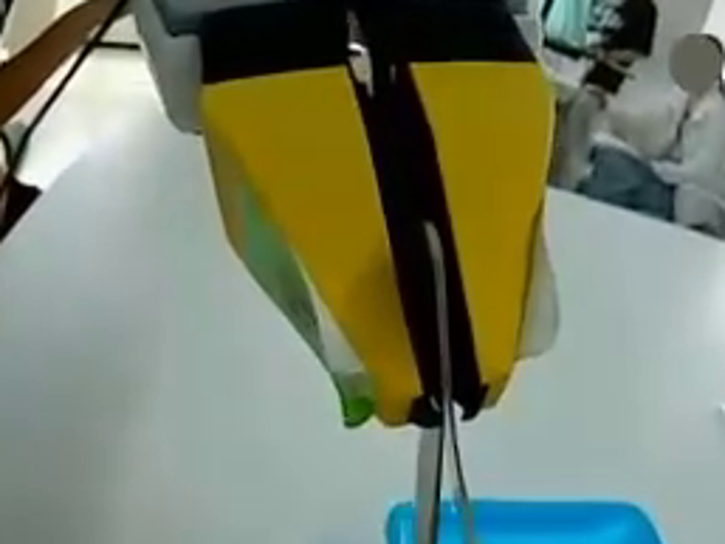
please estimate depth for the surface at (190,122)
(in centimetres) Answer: Looks like 10.1 centimetres.
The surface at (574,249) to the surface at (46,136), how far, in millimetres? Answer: Just about 2483 millimetres.
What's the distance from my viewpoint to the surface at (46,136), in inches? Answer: Depth: 93.8 inches.
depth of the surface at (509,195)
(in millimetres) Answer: Approximately 83 millimetres.
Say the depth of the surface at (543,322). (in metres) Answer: The camera is 0.078 metres from the surface at (543,322).
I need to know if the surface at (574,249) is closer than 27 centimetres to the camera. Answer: Nope.
